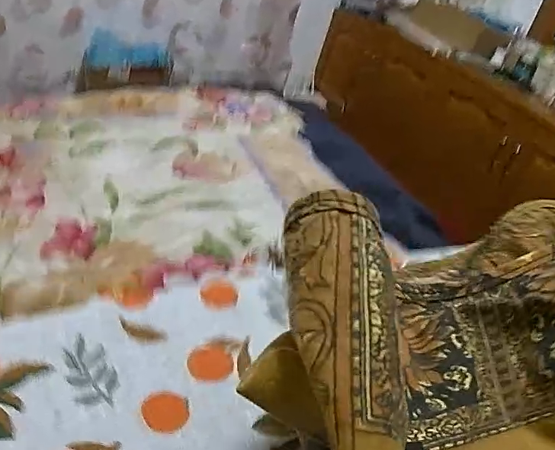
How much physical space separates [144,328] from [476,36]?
158.0cm

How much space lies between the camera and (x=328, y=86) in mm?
2054

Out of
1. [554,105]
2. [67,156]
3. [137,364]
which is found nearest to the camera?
[137,364]

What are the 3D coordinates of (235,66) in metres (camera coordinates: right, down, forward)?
(-0.197, -0.665, 1.898)

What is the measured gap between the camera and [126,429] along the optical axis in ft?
0.577

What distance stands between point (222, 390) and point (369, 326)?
12.4 centimetres

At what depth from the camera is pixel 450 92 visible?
145.9 cm

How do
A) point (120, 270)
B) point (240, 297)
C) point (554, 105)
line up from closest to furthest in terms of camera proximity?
point (240, 297) < point (120, 270) < point (554, 105)

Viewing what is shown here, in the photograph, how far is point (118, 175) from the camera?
831 millimetres

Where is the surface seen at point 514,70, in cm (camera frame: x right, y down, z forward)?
(80.9, -61.1, 151.0)

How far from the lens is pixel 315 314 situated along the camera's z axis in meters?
0.100

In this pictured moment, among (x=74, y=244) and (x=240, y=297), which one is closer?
(x=240, y=297)

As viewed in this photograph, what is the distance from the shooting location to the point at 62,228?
678 mm

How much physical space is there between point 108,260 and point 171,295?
0.424m

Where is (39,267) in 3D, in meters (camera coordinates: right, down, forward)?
(-0.331, 0.038, 0.595)

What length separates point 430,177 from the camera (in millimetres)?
1560

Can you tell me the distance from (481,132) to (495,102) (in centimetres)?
11.1

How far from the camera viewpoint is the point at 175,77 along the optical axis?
1826 mm

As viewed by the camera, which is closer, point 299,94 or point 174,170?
point 174,170

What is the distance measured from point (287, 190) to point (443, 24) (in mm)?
1068

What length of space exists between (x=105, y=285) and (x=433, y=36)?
1.447 metres

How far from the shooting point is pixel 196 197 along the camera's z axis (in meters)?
0.814

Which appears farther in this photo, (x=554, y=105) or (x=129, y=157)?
(x=554, y=105)
